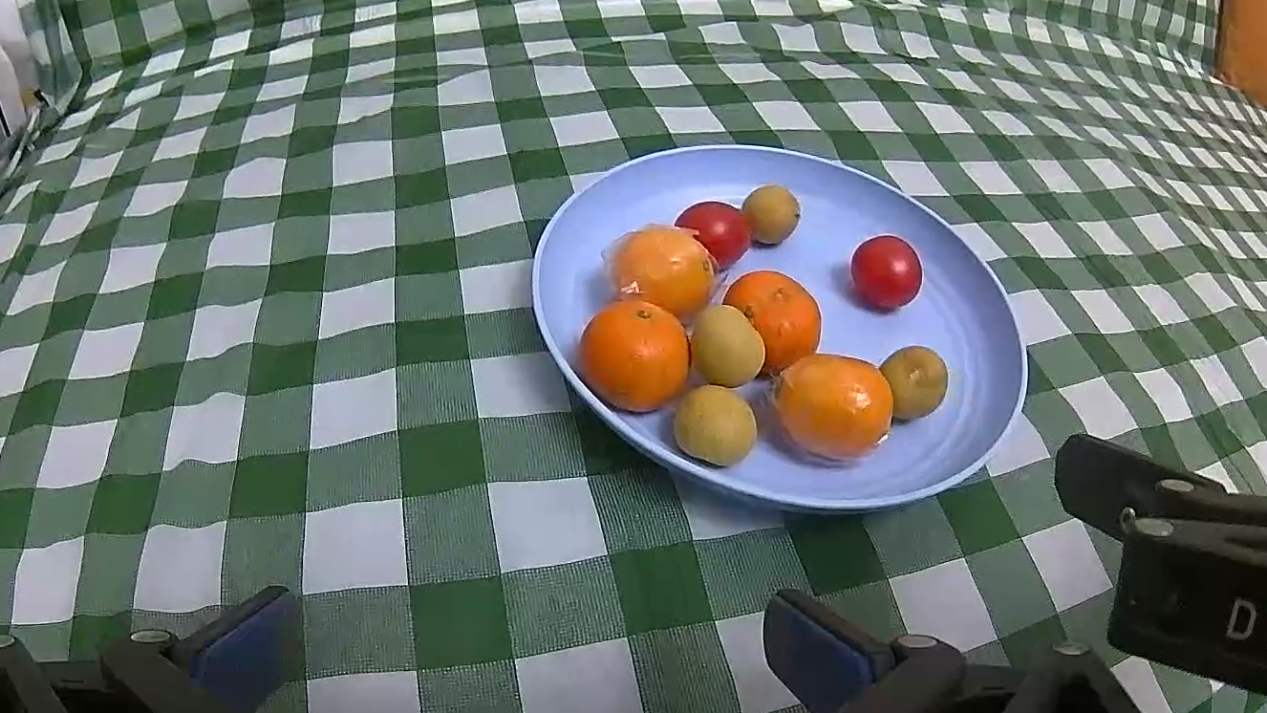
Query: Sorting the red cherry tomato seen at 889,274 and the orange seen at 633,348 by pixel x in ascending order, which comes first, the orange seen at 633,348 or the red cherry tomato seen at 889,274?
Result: the orange
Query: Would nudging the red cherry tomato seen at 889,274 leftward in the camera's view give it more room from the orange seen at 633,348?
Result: no
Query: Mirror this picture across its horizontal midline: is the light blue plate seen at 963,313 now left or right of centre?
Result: right
